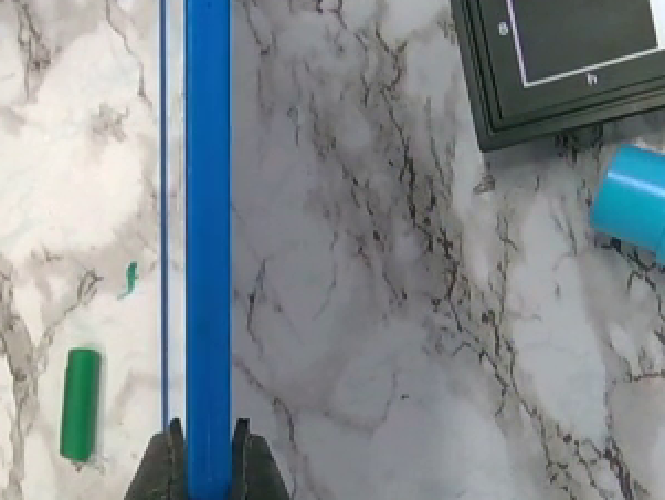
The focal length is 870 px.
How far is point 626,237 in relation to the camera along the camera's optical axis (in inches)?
9.90

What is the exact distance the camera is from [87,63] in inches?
13.04

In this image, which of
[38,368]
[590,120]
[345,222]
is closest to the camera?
[590,120]

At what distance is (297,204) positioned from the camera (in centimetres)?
30.2

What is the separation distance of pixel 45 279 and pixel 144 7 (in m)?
0.110

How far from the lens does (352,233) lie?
29.6 cm

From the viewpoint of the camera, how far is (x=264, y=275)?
0.305 m

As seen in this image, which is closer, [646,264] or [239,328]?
[646,264]

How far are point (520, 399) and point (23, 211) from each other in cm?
20.2

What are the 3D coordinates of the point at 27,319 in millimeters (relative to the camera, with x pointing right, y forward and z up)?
(-122, 336, -28)

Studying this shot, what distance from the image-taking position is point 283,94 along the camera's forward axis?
306mm

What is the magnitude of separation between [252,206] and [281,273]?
0.085 feet

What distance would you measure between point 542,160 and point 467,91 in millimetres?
34

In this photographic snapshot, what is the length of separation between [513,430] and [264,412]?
0.086 metres

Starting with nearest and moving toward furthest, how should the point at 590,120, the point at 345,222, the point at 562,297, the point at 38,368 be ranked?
the point at 590,120
the point at 562,297
the point at 345,222
the point at 38,368

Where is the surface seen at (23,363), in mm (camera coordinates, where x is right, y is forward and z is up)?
(-124, 336, -45)

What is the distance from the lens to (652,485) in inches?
10.41

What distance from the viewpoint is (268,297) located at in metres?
0.305

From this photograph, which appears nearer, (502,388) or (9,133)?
(502,388)

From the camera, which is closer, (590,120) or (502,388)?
(590,120)

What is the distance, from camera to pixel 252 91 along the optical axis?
12.18 inches

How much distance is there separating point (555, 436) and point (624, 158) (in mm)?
87

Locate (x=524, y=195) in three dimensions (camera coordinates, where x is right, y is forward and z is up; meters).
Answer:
(0.059, 0.280, 0.016)
